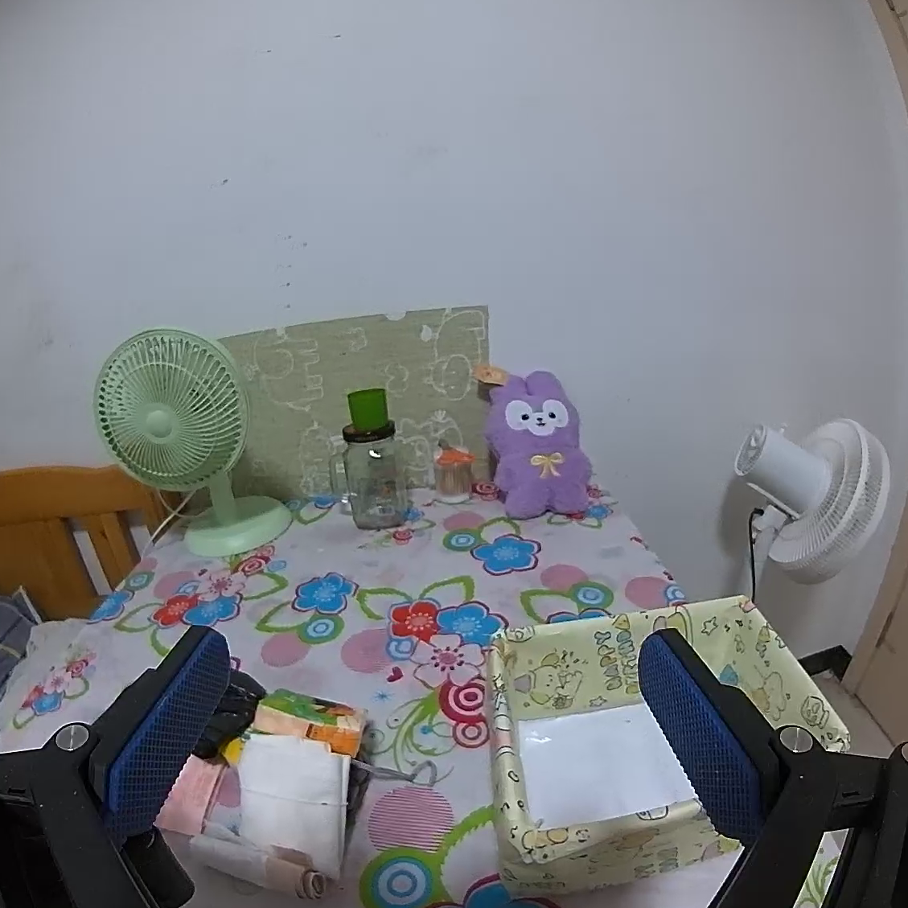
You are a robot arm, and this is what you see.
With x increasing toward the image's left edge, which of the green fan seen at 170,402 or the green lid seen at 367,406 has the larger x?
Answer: the green fan
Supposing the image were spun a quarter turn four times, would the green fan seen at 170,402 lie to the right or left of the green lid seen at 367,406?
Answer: left
